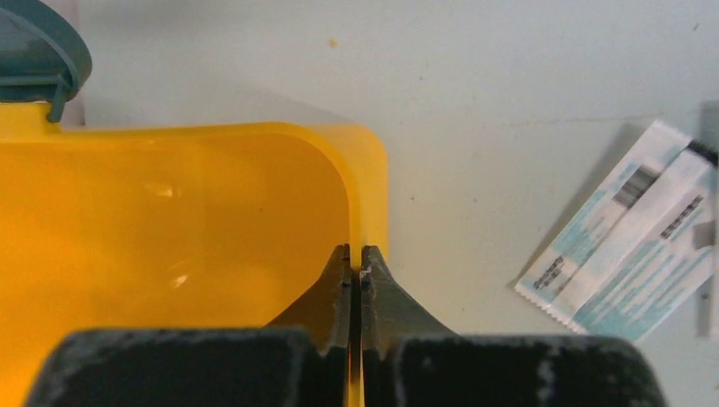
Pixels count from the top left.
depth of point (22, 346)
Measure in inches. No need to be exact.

~9 inches.

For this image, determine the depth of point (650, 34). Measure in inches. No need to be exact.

~7 inches.

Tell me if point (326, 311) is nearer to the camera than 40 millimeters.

No.

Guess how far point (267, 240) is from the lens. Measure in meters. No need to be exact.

~0.24 meters.

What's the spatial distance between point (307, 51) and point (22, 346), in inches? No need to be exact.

~9 inches.

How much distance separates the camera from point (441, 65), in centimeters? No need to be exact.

~22 centimeters.

